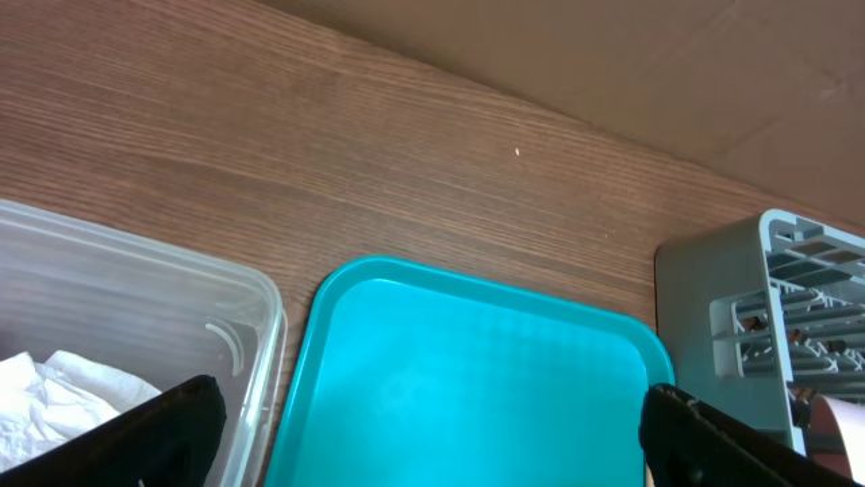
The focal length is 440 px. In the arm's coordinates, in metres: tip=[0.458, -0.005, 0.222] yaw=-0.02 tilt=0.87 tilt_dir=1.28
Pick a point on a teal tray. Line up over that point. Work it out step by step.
Teal tray: pixel (469, 384)
Spot straight below the gripper: (327, 408)
Error right in the picture ≈ 0.103 m
Error up in the picture ≈ 0.018 m
Picture right, in the arm's axes = (cos(yaw), sin(yaw)) = (cos(-0.02), sin(-0.02)) = (1.000, -0.020)
Picture up, in the arm's axes = (-sin(yaw), cos(yaw)) = (0.020, 1.000)
Move = error right × picture right + error up × picture up = 0.103 × (1.000, -0.020) + 0.018 × (0.020, 1.000) = (0.103, 0.016) m
Target = tip + move = (0.458, -0.005) + (0.103, 0.016) = (0.561, 0.011) m
Length of the move = √(0.103² + 0.016²) = 0.104 m
Lined up before moving (within 0.02 m)? 0.104 ≥ 0.02, so no
